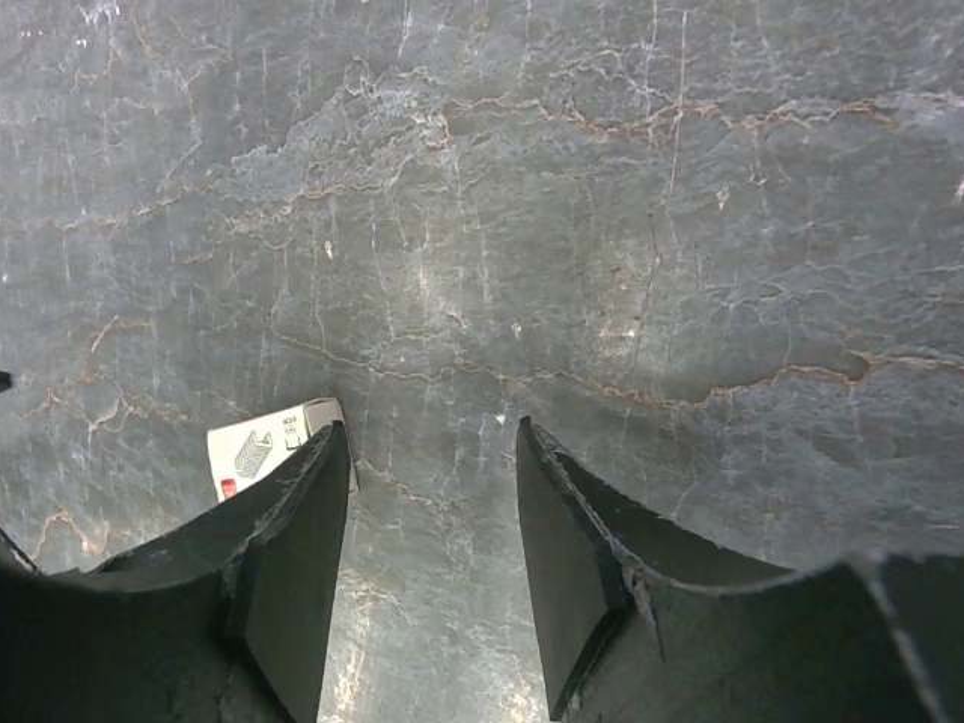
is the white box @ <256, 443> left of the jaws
Yes.
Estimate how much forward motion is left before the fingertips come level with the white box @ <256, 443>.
3.2 centimetres.
